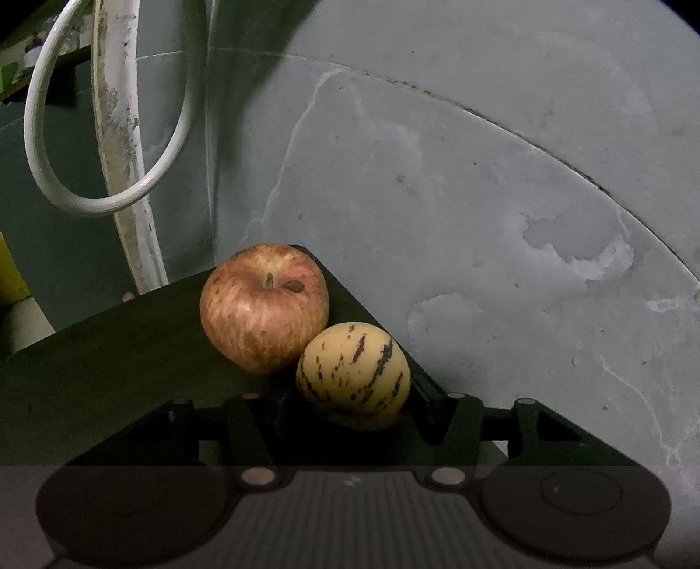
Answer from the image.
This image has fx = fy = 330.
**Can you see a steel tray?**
No.

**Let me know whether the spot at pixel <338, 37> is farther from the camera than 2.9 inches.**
Yes.

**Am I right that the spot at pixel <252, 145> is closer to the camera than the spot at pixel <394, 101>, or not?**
No.

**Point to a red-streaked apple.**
<264, 308>

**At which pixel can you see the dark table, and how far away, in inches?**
<110, 371>, 6 inches

